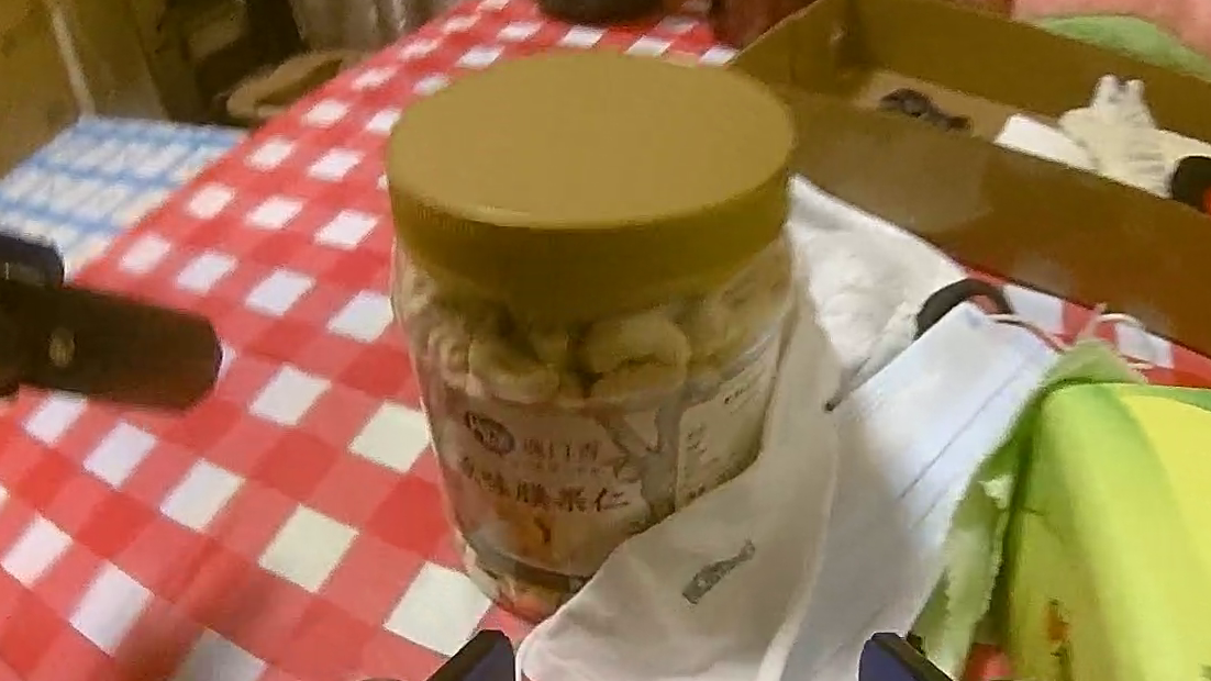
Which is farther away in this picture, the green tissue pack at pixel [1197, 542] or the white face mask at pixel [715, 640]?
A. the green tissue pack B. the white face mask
B
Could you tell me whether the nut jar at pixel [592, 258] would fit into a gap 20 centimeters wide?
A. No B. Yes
B
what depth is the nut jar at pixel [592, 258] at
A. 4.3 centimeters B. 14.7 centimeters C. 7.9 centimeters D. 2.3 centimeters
B
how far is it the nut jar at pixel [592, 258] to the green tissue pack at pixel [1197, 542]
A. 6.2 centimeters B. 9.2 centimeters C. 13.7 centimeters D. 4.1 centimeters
C
